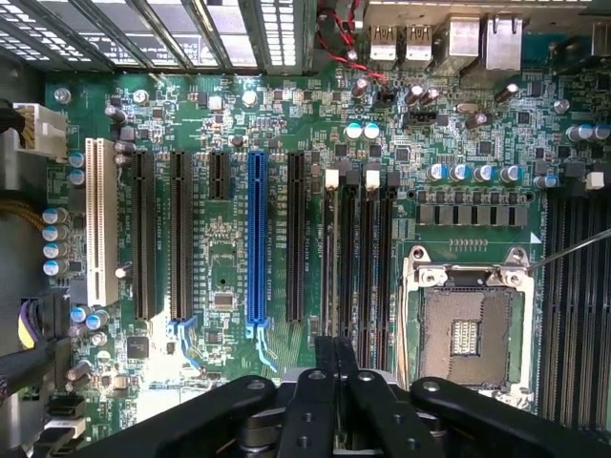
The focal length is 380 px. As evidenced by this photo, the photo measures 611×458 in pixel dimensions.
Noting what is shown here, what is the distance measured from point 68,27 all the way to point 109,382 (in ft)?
0.58

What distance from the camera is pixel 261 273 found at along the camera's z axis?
0.661 feet

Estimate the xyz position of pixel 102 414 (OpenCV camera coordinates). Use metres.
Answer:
(-0.114, 0.102, 0.209)

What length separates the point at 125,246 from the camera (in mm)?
204

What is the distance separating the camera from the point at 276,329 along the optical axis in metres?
0.21

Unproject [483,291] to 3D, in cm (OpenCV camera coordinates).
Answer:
(9.9, 3.2, 20.7)

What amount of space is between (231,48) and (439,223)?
0.14 m

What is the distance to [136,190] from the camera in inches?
7.70

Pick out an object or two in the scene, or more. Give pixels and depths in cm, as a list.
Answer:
- empty processor socket [467, 329]: 20.8 cm

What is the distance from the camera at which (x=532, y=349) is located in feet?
0.69

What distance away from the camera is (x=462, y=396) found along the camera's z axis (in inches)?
3.75

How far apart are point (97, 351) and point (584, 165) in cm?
28.9

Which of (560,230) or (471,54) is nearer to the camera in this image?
(471,54)

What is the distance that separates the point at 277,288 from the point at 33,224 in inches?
5.30

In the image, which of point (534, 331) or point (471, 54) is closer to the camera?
point (471, 54)

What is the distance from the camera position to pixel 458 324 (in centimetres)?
20.8

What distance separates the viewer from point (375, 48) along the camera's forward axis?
185mm
